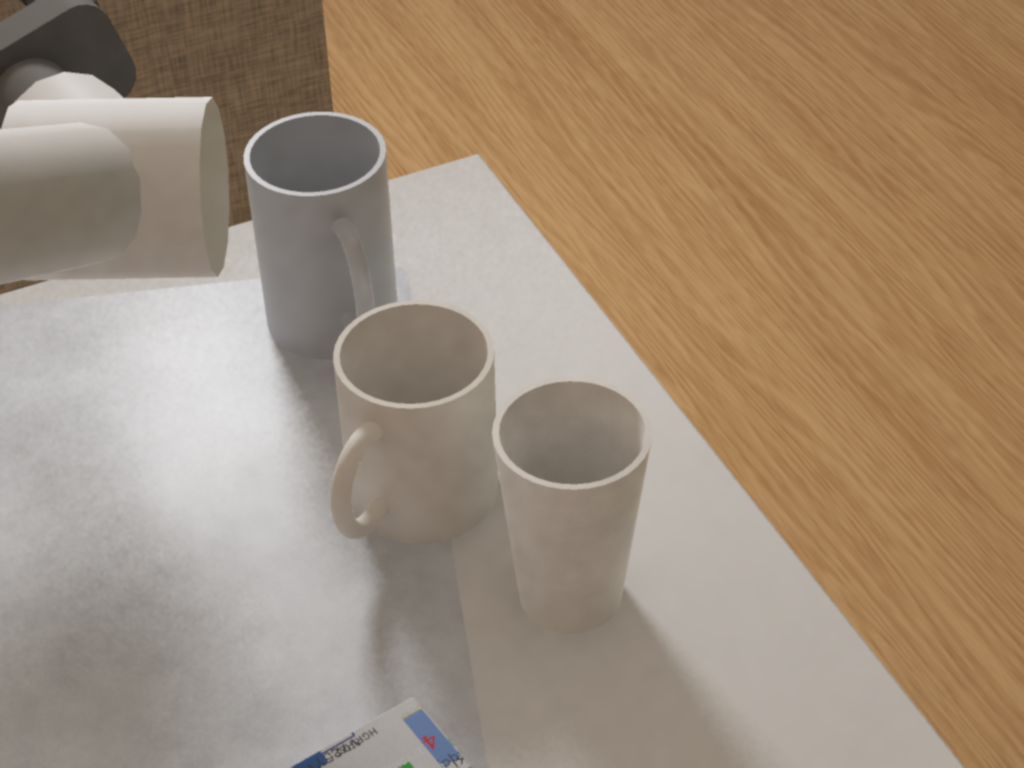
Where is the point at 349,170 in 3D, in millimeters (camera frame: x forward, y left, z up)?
(1019, 91, 119)

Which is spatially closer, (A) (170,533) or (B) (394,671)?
(B) (394,671)

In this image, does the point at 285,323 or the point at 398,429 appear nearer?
the point at 398,429

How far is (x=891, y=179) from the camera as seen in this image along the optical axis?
213.3cm

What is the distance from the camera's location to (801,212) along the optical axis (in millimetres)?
2090

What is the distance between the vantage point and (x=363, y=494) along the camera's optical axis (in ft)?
2.99

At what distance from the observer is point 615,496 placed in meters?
0.81

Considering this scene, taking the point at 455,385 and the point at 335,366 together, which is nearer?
the point at 335,366

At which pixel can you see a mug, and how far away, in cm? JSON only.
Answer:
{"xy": [320, 229], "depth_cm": 95.9}

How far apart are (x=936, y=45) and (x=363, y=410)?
165.4cm

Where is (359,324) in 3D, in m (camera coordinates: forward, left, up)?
(0.902, 0.075, 0.029)

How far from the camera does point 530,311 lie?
1.05m

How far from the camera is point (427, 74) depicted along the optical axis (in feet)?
7.57

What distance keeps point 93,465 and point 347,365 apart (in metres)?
0.16

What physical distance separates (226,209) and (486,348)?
14.4 centimetres

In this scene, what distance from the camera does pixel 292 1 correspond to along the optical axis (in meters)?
1.41

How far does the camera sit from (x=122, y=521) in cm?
93.5

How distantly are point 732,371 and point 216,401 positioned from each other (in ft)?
3.22
